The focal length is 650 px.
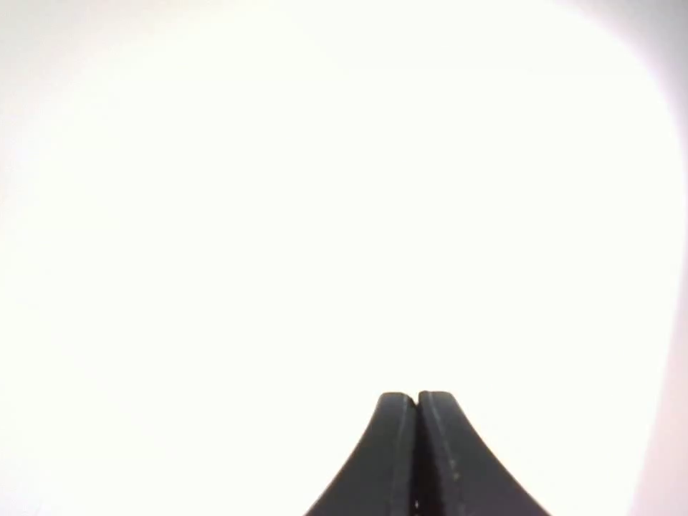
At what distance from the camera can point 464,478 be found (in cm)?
8.3

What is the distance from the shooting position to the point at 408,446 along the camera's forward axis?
9.3cm

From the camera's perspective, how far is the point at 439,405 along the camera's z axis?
4.22 inches

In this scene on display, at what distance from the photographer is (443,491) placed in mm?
80

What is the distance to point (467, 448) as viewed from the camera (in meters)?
0.091

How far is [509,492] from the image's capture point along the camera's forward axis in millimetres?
79

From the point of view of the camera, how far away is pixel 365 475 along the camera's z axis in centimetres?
8.5
